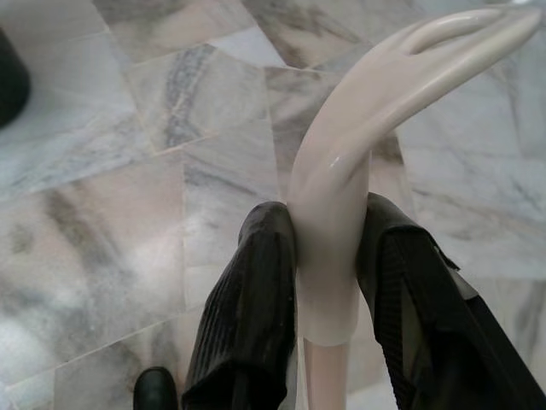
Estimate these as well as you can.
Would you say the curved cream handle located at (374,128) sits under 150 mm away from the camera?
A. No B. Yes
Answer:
B
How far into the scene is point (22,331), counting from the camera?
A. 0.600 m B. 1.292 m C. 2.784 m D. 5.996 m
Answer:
A
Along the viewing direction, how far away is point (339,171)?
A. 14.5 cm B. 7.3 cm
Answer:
B
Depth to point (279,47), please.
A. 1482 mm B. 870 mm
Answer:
B
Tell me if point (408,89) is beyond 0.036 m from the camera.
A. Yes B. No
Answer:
A
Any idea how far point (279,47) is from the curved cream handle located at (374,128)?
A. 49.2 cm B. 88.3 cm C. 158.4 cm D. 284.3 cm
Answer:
B
